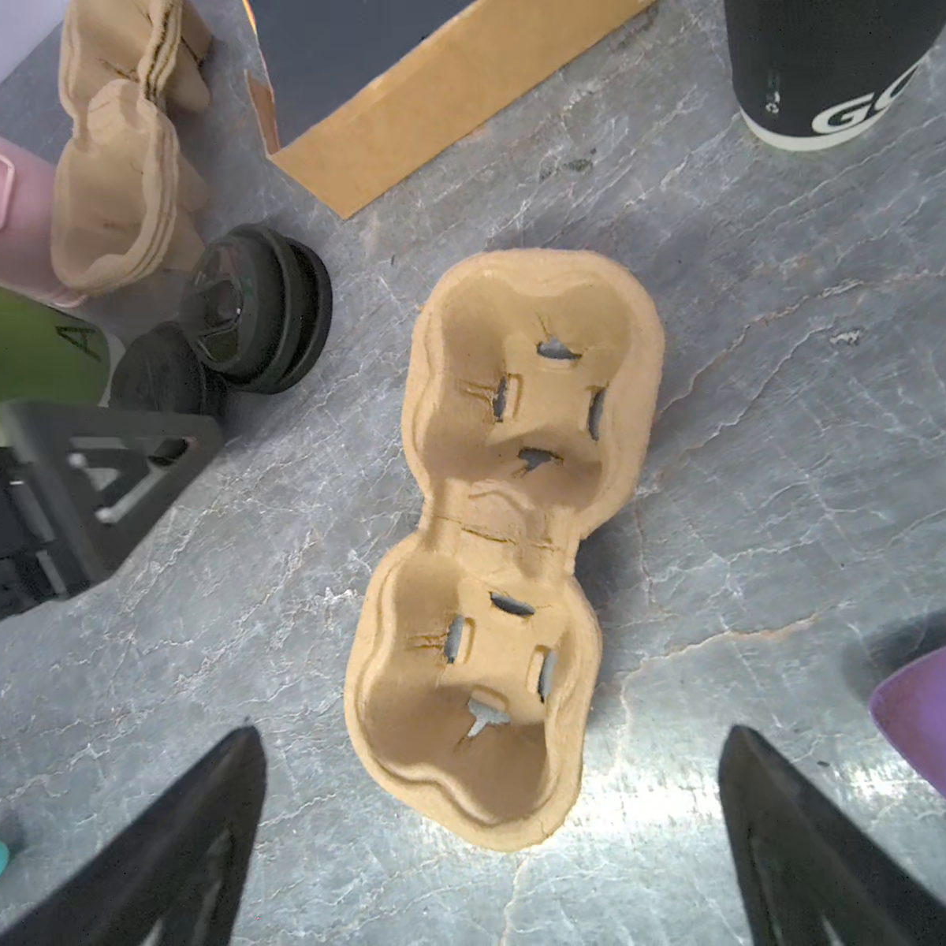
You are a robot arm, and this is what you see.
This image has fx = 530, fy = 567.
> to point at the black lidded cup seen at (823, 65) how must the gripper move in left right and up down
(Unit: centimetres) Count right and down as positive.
+10.9, -11.6
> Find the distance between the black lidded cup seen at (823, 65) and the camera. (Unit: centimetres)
17.1
